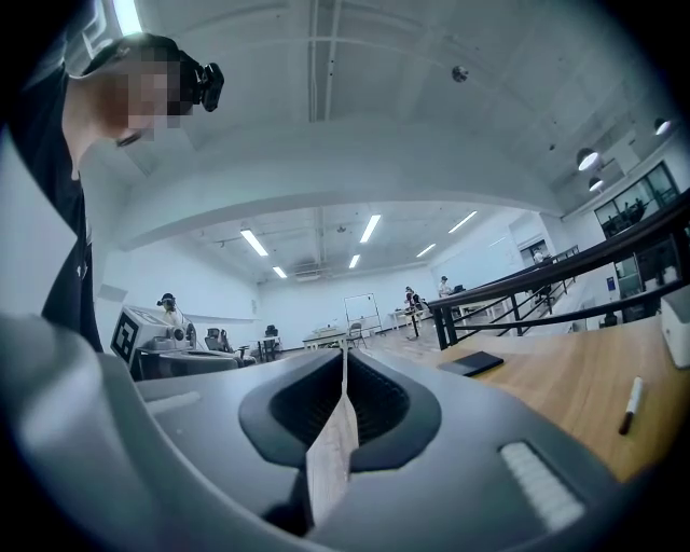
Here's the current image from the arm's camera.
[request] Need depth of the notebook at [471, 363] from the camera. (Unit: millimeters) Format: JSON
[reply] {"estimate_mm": 488}
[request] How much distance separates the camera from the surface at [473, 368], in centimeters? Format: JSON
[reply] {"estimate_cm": 45}
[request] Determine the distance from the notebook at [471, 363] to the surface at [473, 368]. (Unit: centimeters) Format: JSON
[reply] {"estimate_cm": 5}
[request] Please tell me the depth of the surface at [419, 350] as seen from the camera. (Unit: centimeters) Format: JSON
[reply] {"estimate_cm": 312}
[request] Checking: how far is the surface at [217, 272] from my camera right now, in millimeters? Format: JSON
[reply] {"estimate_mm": 3922}
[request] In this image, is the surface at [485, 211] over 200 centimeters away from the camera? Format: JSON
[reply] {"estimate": true}
